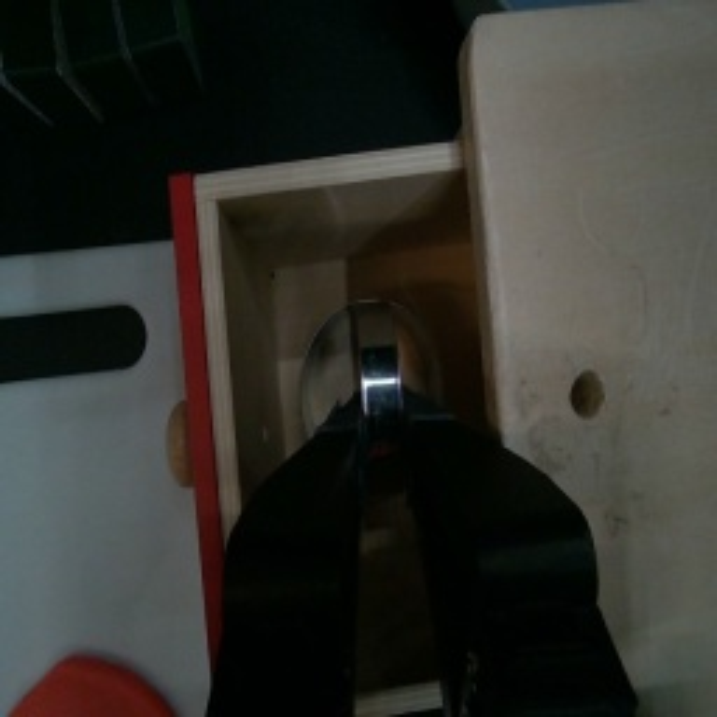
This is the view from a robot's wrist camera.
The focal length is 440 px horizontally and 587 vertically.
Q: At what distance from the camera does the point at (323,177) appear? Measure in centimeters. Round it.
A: Close to 13cm.
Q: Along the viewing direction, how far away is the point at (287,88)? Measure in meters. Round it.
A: The depth is 0.22m.
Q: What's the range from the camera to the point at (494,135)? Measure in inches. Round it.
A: It's about 4in away.
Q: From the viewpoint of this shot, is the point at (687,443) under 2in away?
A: No
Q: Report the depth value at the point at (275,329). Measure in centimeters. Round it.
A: I'd estimate 20cm.
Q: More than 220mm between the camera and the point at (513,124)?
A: No
